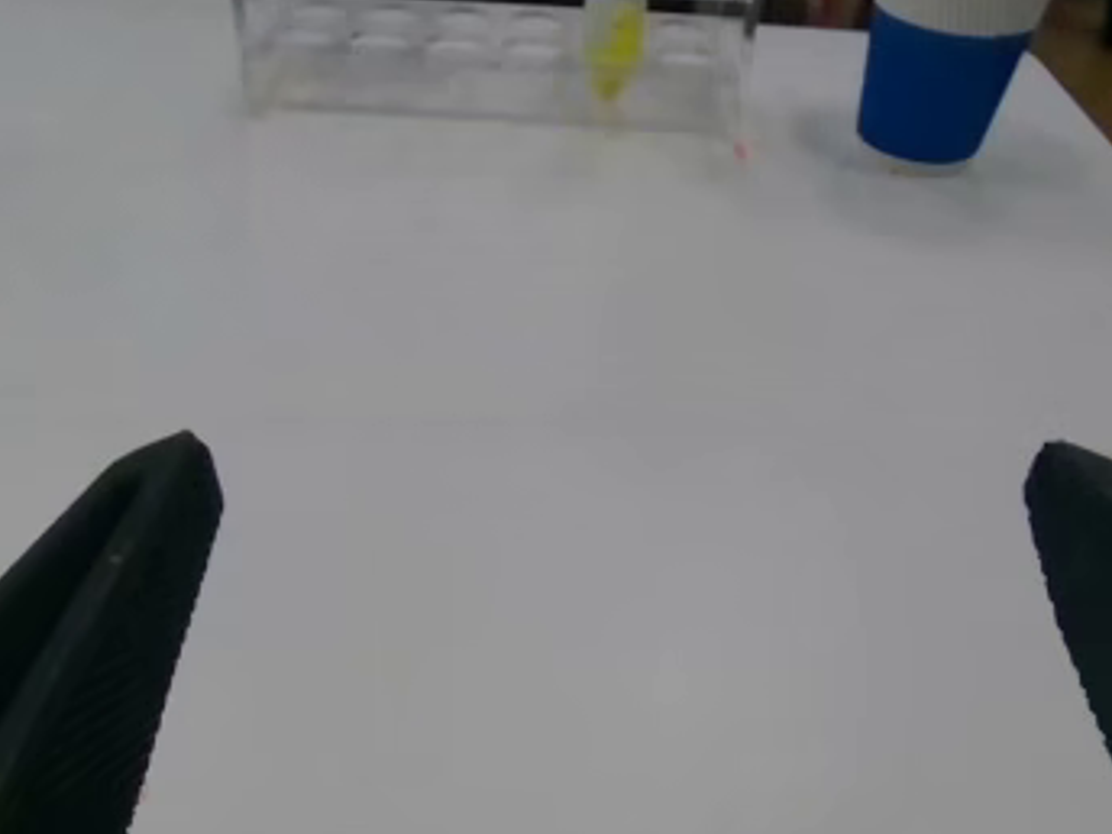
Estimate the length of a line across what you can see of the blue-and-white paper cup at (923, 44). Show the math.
Physical span: about 6.3 cm
Opposite edges: (872, 38), (1019, 56)
Apparent span = sqrt((1019 - 872)^2 + (56 - 38)^2) = 148 px
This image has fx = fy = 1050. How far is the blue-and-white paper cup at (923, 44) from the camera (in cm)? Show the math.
Depth = focal length * physical span / apparent span = 1050 * 6.3 / 148 = 44.7 cm
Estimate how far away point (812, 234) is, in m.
0.446
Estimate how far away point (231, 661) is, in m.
0.266
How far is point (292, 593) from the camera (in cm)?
28.4
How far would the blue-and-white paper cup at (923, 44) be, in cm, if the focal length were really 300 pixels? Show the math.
Depth = focal length * physical span / apparent span = 300 * 6.3 / 148 = 12.8 cm
